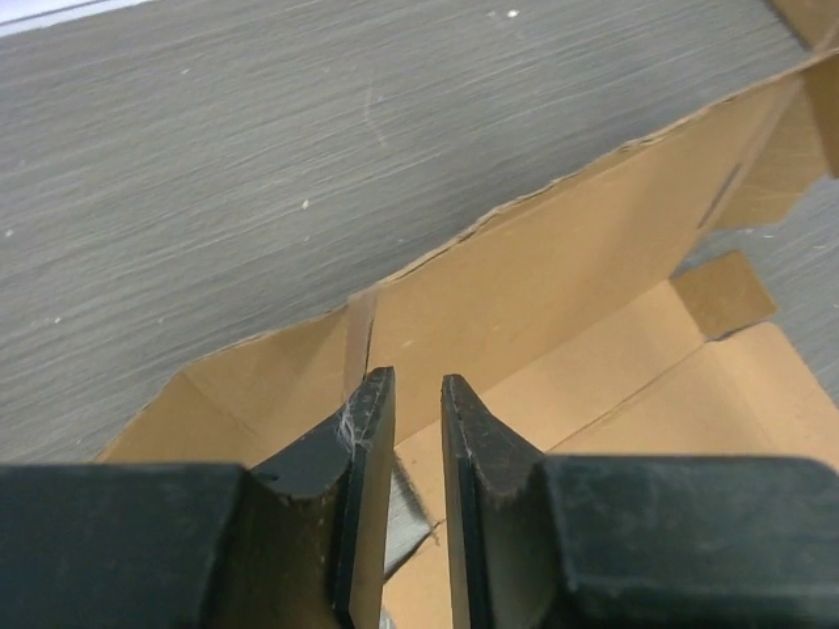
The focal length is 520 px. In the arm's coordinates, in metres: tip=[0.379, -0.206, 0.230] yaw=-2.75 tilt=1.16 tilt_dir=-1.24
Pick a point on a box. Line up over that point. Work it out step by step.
Box: pixel (552, 302)
Going straight down, the gripper lands at: (371, 424)
Error right in the image: about 0.106 m
Error up in the image: about 0.072 m
Image right, in the arm's axes = (cos(yaw), sin(yaw)) = (cos(-2.75), sin(-2.75)) = (-0.924, -0.382)
Image up, in the arm's axes = (-sin(yaw), cos(yaw)) = (0.382, -0.924)
Move = error right * image right + error up * image up = 0.106 * (-0.924, -0.382) + 0.072 * (0.382, -0.924) = (-0.070, -0.107) m
Target = tip + move = (0.379, -0.206) + (-0.070, -0.107) = (0.309, -0.313) m
Length of the move = sqrt((-0.070)^2 + (-0.107)^2) = 0.128 m
Lined up already (within 0.02 m)? 0.128 >= 0.02, so no
